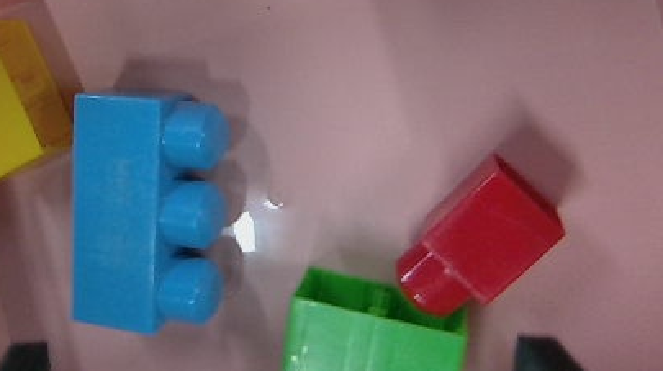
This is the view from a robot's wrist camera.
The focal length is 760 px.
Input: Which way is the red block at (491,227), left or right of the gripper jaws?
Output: Right.
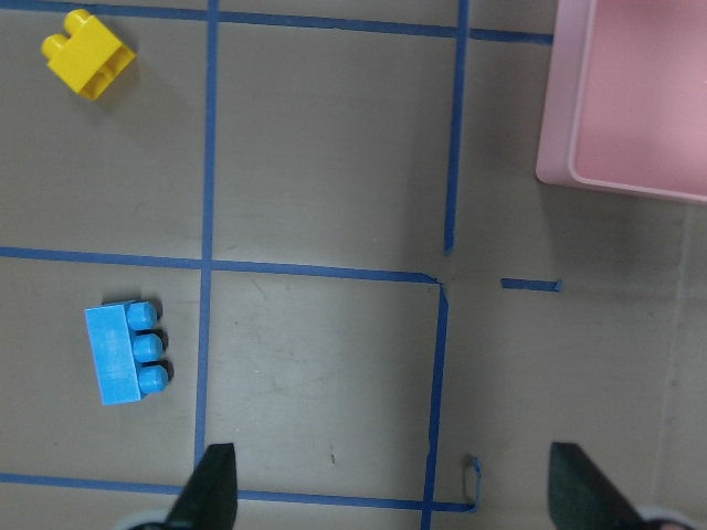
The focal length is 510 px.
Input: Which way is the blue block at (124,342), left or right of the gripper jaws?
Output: Left.
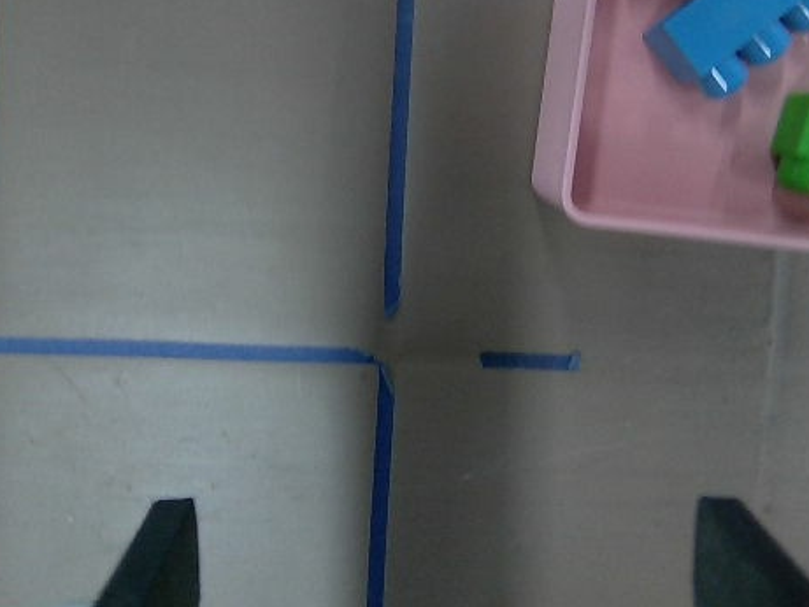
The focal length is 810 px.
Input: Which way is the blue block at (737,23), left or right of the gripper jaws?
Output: Right.
